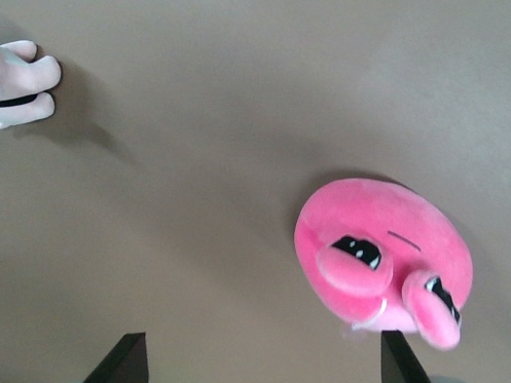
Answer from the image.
The forward offset of the pink toy seen at <382, 256> from the gripper's fingertips along the gripper's pointing direction is 15.8 cm.
Aligning the TCP with the pink toy seen at <382, 256> requires a shift to the right.
